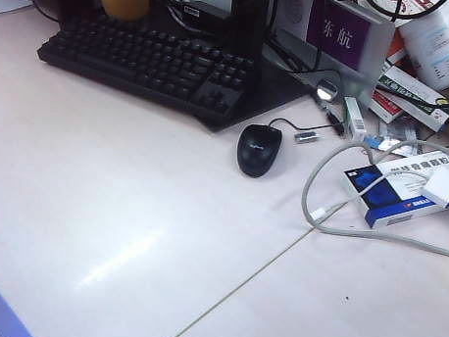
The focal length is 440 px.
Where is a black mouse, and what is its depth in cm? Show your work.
Location: (259, 149)
Edge pixels: (237, 144), (276, 157)
Size in pixels = √((276 − 237)² + (157 − 144)²) = 41 px
Physical size ≈ 6.1 cm
Distance = focal length × physical size ÷ size in pixels = 440 × 6.1 ÷ 41 = 65.5 cm
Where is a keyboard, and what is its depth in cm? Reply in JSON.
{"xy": [151, 63], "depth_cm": 73.6}
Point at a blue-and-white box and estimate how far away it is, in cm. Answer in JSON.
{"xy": [410, 190], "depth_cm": 63.6}
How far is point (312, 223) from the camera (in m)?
0.605
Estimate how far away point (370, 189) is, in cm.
62.9
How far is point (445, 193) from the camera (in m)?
0.618
